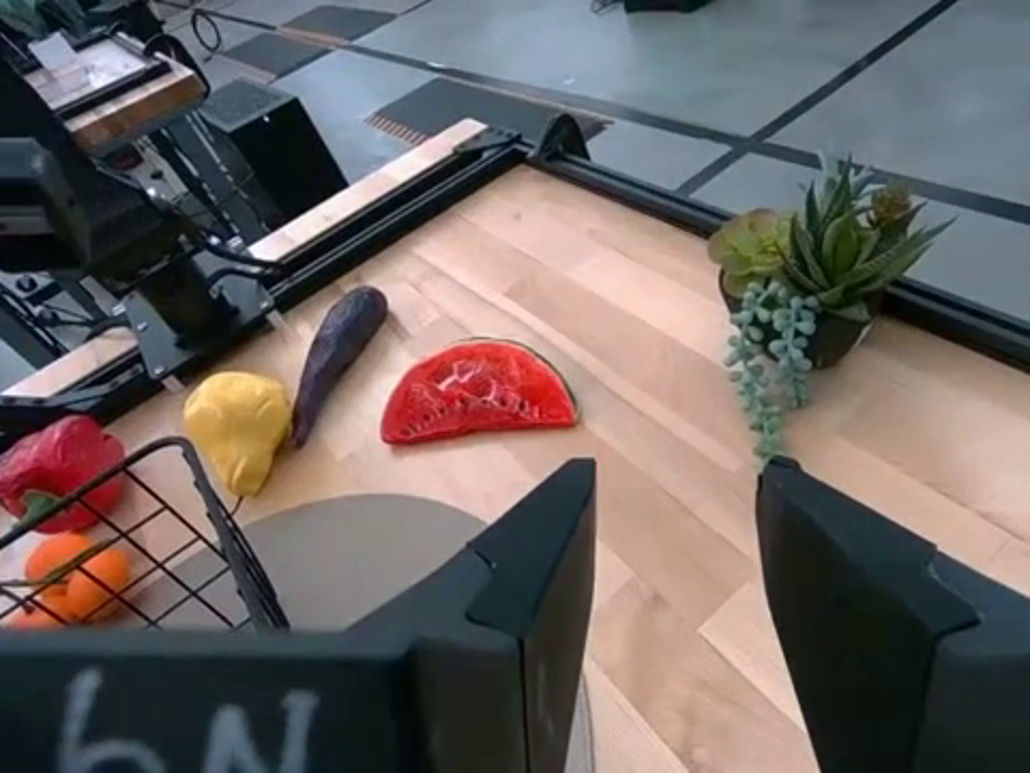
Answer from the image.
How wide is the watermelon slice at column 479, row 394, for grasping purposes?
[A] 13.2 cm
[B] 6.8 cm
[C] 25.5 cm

[B]

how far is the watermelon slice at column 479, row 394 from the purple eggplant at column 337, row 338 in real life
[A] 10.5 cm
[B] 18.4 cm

[B]

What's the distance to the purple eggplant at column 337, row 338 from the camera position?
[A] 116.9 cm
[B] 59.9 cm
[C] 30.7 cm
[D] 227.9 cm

[B]

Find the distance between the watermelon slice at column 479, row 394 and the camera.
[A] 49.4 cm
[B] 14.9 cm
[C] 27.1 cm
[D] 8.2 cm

[A]

